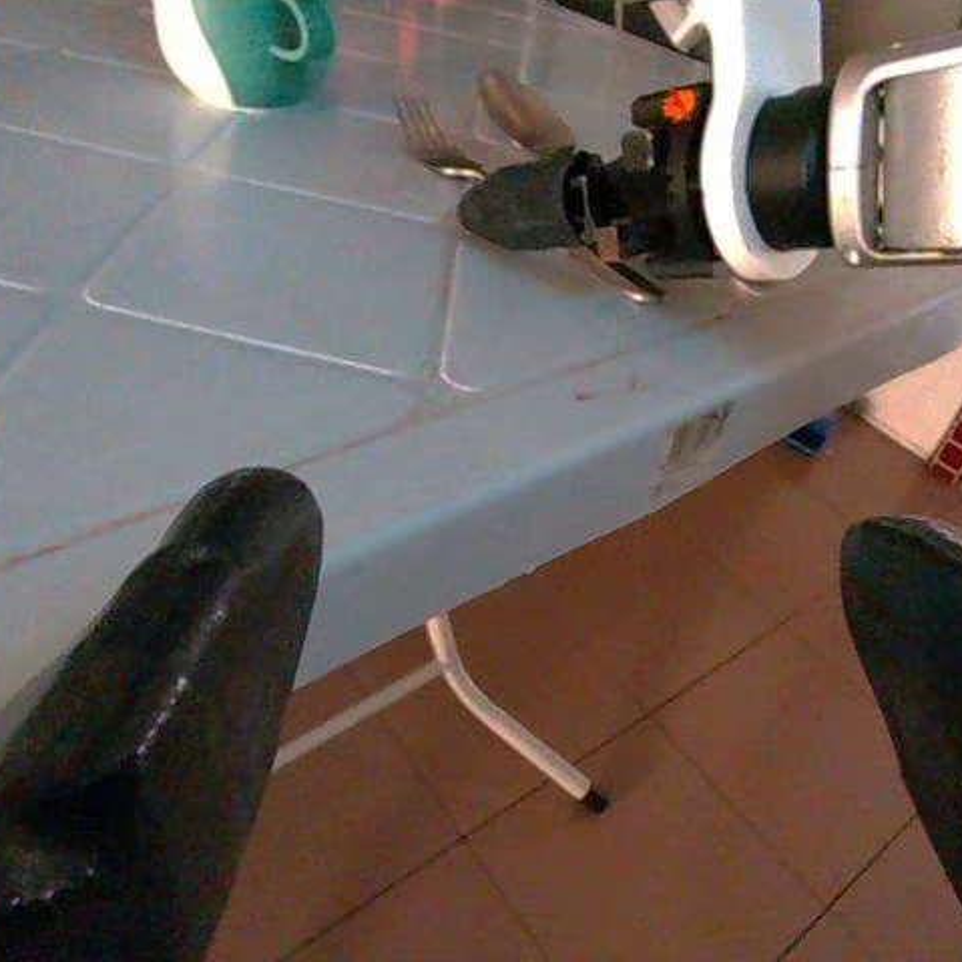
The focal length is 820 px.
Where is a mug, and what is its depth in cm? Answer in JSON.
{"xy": [250, 41], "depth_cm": 34.1}
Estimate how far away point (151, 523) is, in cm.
16.7
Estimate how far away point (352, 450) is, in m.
0.194
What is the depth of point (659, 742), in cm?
95.3
